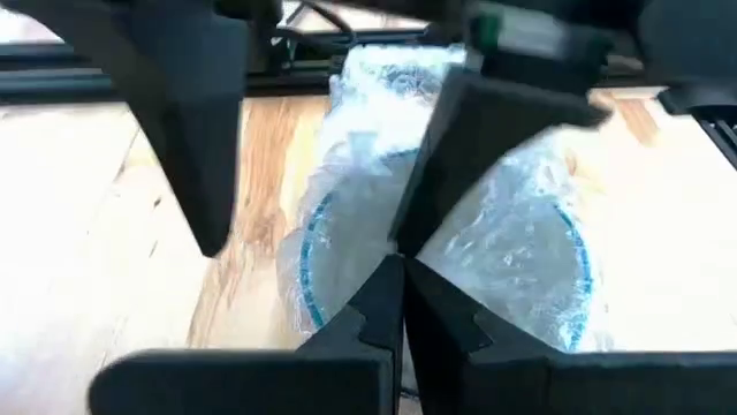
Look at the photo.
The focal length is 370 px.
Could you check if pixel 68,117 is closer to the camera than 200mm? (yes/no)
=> no
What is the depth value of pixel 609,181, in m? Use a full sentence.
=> Relative to the camera, pixel 609,181 sits at a depth of 0.259m.
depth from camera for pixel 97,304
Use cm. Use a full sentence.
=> From the lens, pixel 97,304 is about 20.9cm away.
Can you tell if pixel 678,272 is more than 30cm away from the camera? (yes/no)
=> no
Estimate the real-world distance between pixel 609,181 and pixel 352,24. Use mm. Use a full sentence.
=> From pixel 609,181 to pixel 352,24 it is 292mm.
